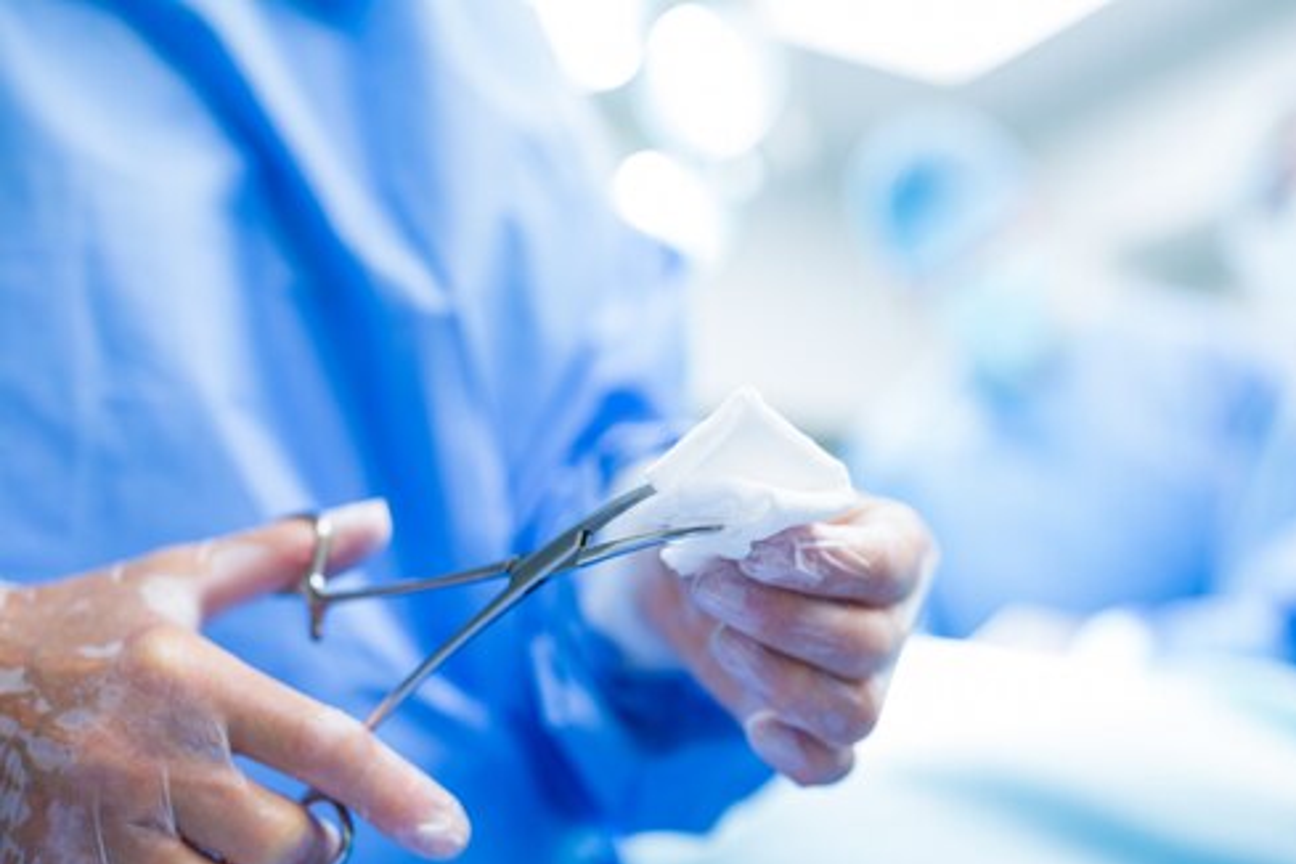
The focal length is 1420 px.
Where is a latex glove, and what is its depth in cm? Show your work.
Pixel: (801, 632)
Endpoints: (722, 703), (920, 523)
Size in pixels = sqrt((920 - 722)^2 + (703 - 523)^2) = 268 px
Actual size: about 8.4 cm
Distance = focal length * actual size / size in pixels = 1420 * 8.4 / 268 = 44.5 cm
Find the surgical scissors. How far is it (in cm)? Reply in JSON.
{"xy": [488, 613], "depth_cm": 42.6}
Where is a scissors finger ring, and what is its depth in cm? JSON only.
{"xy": [340, 852], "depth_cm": 42.6}
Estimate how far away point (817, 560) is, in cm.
42.4
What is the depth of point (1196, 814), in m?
0.594
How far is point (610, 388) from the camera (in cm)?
57.8
